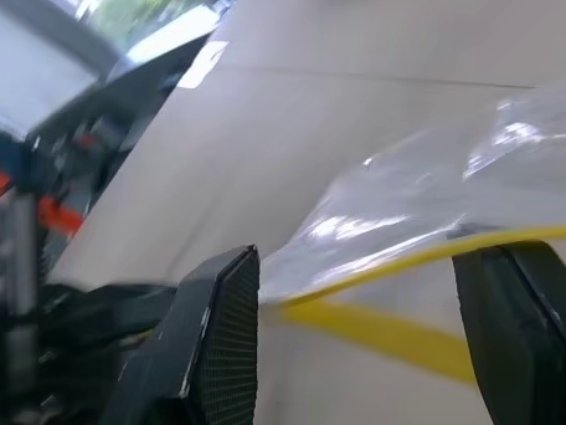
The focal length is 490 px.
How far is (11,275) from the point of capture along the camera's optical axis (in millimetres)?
174

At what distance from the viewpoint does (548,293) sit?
0.210 ft

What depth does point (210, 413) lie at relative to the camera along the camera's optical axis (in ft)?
0.207

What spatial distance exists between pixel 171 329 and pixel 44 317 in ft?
0.418

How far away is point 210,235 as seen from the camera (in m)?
0.364

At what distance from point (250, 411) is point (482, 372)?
0.038 meters

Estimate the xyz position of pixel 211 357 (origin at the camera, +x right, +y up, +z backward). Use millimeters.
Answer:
(-10, -19, -66)

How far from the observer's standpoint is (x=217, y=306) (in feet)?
0.240

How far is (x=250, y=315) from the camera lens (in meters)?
0.088

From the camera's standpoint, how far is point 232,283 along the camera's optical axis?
0.081 metres

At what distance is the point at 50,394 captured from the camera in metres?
0.174

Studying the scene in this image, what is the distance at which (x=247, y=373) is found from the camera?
8.0 centimetres

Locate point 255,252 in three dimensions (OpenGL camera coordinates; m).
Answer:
(-0.006, -0.008, -0.100)

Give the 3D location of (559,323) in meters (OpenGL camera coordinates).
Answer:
(0.035, -0.014, -0.060)
